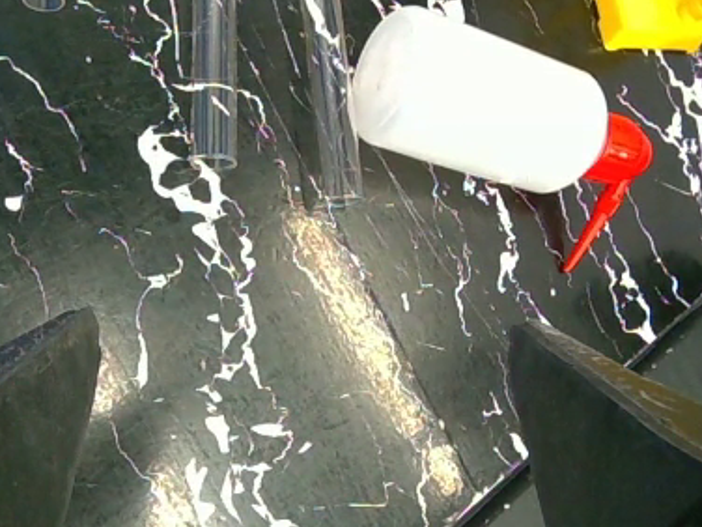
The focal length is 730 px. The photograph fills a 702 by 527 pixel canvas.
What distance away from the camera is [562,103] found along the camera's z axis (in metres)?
0.318

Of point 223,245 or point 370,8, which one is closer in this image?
point 223,245

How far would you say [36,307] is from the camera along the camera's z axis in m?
0.248

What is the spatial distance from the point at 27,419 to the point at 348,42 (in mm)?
262

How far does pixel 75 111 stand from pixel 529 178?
0.193 metres

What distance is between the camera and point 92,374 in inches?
5.65

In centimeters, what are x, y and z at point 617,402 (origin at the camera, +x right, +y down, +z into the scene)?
(3.7, 1.9, 10.2)

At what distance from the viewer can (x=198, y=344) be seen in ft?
0.898

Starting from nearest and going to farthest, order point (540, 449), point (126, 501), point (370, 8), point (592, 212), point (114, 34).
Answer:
1. point (540, 449)
2. point (126, 501)
3. point (114, 34)
4. point (370, 8)
5. point (592, 212)

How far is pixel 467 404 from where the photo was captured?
32.7 cm

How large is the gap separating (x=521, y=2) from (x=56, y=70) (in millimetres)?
249

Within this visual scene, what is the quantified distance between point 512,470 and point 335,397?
9.5 centimetres

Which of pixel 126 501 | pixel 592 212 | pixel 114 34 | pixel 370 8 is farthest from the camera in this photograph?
pixel 592 212

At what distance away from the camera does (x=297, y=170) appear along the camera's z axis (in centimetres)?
30.8

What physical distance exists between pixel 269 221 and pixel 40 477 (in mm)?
191

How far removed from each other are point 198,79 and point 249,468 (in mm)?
155

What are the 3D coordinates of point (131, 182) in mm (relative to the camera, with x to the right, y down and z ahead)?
(-84, -31, 272)

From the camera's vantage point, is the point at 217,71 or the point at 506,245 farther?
the point at 506,245

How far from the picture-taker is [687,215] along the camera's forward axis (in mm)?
425

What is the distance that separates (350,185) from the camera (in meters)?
0.319

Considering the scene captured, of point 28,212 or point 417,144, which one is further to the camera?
point 417,144

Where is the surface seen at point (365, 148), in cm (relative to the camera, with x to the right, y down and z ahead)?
(0.6, -5.2, 32.7)

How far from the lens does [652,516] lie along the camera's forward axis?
0.092 m
